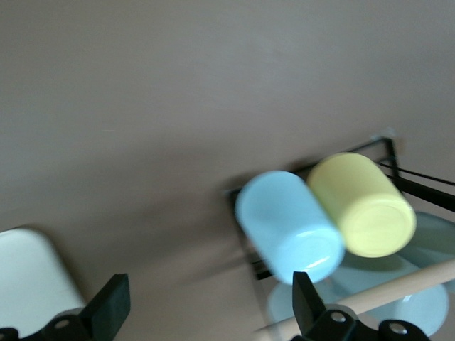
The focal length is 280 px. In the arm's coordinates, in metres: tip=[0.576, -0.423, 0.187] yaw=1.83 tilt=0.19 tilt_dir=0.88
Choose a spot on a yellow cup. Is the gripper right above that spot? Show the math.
Yellow cup: at (373, 217)
Where the gripper would land: (204, 186)
Offset right in the picture ≈ 0.125 m
Offset up in the picture ≈ 0.015 m (as if seen from straight overhead; perspective puts the point's pixel below the landing spot)
Picture right, in the arm's axes = (cos(yaw), sin(yaw)) = (cos(1.83), sin(1.83)) = (-0.256, 0.967)
Picture up, in the arm's axes = (-sin(yaw), cos(yaw)) = (-0.967, -0.256)
Move = offset right × picture right + offset up × picture up = 0.125 × (-0.256, 0.967) + 0.015 × (-0.967, -0.256) = (-0.047, 0.117) m
New position = tip + move = (0.576, -0.423) + (-0.047, 0.117) = (0.529, -0.306) m
Distance to move = √((-0.047)² + 0.117²) = 0.126 m
Lined up (within 0.02 m)? 0.126 ≥ 0.02, so no
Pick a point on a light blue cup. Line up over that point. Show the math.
Light blue cup: at (280, 216)
Where the gripper would land: (204, 186)
Offset right in the picture ≈ 0.060 m
Offset up in the picture ≈ 0.010 m (as if seen from straight overhead; perspective puts the point's pixel below the landing spot)
Picture right, in the arm's axes = (cos(yaw), sin(yaw)) = (cos(1.83), sin(1.83)) = (-0.256, 0.967)
Picture up, in the arm's axes = (-sin(yaw), cos(yaw)) = (-0.967, -0.256)
Move = offset right × picture right + offset up × picture up = 0.060 × (-0.256, 0.967) + 0.010 × (-0.967, -0.256) = (-0.025, 0.055) m
New position = tip + move = (0.576, -0.423) + (-0.025, 0.055) = (0.551, -0.368) m
Distance to move = √((-0.025)² + 0.055²) = 0.060 m
Lined up already (within 0.02 m)? 0.060 ≥ 0.02, so no
